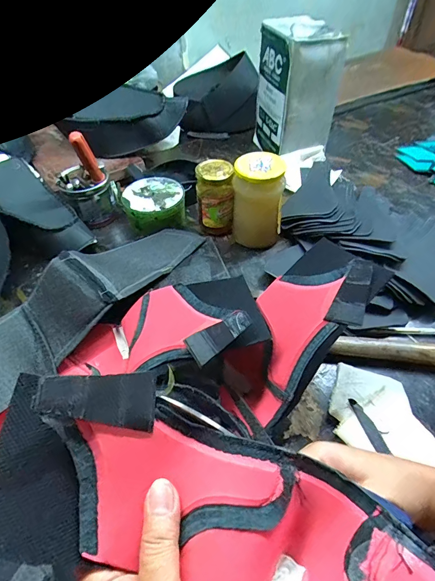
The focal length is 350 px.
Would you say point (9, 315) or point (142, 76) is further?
point (142, 76)

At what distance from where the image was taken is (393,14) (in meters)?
1.711

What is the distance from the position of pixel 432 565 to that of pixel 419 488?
8.3 cm

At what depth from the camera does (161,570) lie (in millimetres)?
181

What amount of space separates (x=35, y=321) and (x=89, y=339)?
6.7cm

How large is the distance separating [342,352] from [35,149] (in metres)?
0.699

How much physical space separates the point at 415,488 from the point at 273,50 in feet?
2.272

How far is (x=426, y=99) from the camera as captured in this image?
0.952m

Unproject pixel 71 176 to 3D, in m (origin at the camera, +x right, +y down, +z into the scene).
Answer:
(-0.246, -0.192, 0.596)

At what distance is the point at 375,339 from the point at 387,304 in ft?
0.193

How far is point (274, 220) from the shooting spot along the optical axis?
1.800ft

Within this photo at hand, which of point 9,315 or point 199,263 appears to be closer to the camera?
point 9,315

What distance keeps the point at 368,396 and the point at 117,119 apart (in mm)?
602

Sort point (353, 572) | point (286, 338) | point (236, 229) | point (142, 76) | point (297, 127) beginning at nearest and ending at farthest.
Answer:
point (353, 572) → point (286, 338) → point (236, 229) → point (297, 127) → point (142, 76)

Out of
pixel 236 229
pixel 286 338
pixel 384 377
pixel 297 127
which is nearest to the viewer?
pixel 286 338

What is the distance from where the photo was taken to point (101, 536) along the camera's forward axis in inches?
7.63

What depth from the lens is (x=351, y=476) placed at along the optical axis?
0.259 m

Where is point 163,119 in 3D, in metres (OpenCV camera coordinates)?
(-0.101, -0.317, 0.658)

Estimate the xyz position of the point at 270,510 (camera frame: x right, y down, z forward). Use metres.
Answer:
(0.030, 0.124, 0.201)

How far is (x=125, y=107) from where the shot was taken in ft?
2.086

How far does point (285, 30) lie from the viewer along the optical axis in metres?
0.625

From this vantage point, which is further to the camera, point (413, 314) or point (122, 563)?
point (413, 314)

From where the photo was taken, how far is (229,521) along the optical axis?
0.195 meters
